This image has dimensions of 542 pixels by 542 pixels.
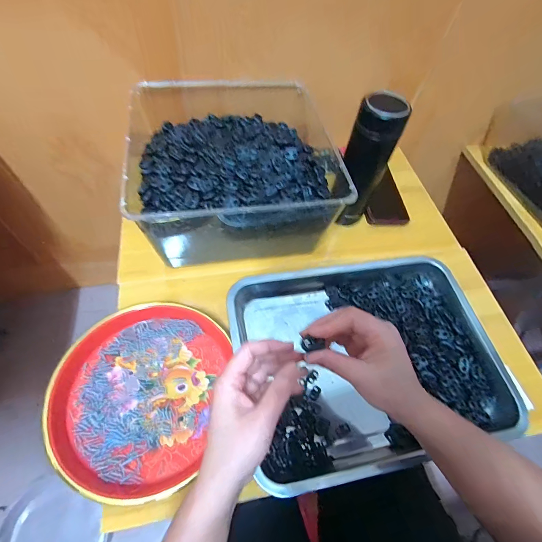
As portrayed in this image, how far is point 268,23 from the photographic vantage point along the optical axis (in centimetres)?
77.4

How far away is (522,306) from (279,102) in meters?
1.325

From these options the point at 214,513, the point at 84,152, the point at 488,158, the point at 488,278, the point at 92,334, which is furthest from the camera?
the point at 488,278

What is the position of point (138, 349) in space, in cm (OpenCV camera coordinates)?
(-18.1, 10.8, 42.8)

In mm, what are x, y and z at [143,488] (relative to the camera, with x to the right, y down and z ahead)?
(-141, 241, 346)

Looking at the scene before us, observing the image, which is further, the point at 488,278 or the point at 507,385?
the point at 488,278

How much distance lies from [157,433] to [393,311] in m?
0.374

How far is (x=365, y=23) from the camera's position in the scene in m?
0.737

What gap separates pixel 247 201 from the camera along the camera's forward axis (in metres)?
0.415

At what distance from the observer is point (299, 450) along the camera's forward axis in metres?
0.385

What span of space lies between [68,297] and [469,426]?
1.282 metres

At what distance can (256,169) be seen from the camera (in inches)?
17.63

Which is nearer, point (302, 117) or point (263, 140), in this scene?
point (263, 140)

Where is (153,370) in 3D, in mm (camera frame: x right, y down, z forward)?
(-157, 133, 416)

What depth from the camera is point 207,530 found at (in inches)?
9.28

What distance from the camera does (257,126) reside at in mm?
575

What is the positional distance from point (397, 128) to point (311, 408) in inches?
15.82

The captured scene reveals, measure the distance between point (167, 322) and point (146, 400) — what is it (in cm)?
10.5

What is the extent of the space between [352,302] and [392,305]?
66 millimetres

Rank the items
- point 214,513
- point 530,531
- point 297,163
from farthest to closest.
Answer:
point 297,163, point 530,531, point 214,513

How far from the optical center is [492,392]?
1.455 ft

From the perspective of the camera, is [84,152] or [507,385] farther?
[84,152]

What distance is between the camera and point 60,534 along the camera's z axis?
0.780 metres
